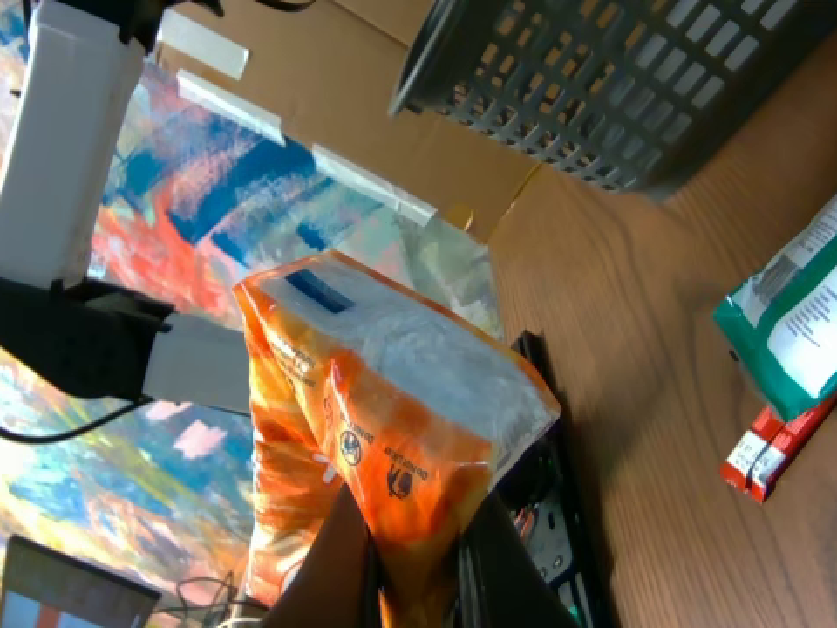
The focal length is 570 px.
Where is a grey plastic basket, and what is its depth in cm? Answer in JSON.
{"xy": [612, 86], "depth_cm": 47.7}
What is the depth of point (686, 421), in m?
0.411
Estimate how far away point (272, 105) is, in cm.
89.0
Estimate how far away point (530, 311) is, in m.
0.722
